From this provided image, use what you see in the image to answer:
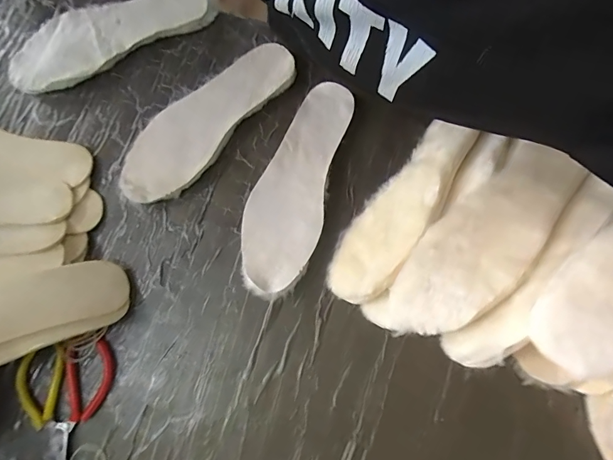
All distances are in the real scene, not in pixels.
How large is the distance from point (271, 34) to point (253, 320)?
0.387 m

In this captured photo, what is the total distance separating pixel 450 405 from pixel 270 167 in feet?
1.149

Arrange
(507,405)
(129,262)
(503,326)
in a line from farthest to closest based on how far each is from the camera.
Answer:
(129,262)
(507,405)
(503,326)

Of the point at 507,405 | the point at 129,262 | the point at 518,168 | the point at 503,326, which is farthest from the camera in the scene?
the point at 129,262

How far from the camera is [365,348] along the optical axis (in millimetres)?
469

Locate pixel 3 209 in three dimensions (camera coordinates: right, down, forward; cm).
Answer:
(-36.1, -2.4, 47.0)

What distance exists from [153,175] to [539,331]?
1.463 feet

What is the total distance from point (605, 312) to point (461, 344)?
0.116 meters

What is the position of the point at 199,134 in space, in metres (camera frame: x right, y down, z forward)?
(-0.137, -0.122, 0.509)

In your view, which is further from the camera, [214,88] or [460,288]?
[214,88]

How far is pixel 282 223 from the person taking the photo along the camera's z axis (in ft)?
1.604

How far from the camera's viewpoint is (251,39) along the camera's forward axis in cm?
55.2

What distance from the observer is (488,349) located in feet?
1.166

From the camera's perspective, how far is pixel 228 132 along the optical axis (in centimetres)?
51.9

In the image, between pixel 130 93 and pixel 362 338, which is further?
pixel 130 93

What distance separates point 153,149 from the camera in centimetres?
51.0

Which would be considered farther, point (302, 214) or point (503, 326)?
point (302, 214)

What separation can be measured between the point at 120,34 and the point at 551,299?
59.8 cm

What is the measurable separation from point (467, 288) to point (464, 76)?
0.214 m

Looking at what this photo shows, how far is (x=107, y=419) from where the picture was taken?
45.6 cm

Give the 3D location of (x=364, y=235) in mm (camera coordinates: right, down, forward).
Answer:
(68, 6, 470)

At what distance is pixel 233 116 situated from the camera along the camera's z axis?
51.0 cm

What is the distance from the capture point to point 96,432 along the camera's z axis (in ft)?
1.477
